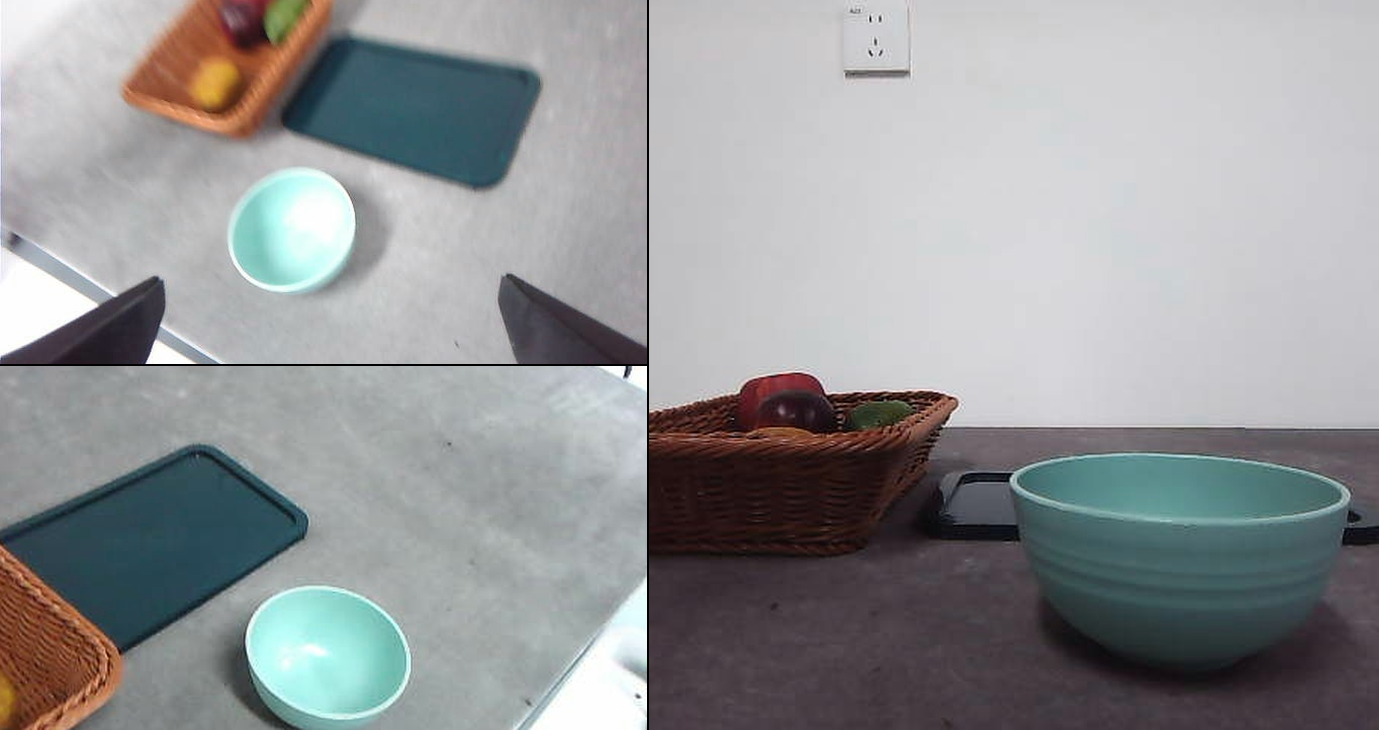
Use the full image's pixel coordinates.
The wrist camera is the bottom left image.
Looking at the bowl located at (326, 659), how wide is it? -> 12 centimetres.
